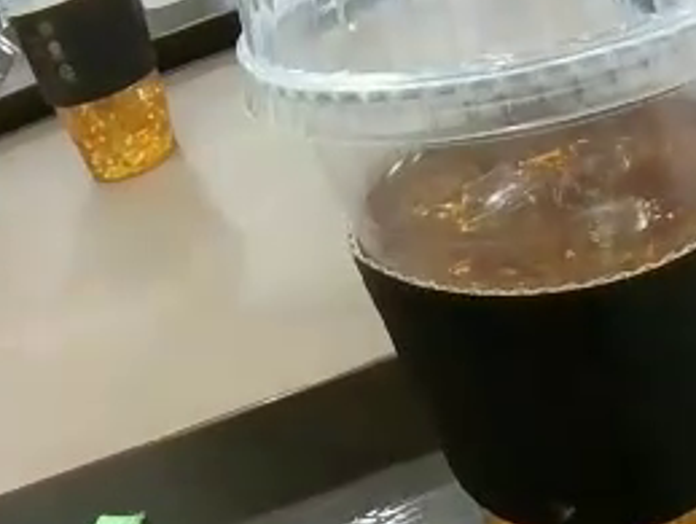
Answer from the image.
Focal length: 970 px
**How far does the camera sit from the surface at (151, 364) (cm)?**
About 37.6 centimetres

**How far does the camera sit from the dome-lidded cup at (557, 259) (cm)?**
About 13.4 centimetres

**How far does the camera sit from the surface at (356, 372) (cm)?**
About 28.1 centimetres

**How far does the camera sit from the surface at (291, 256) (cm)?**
About 41.5 centimetres

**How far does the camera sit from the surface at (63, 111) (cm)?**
About 53.3 centimetres

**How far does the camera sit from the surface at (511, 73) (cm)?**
About 11.7 centimetres

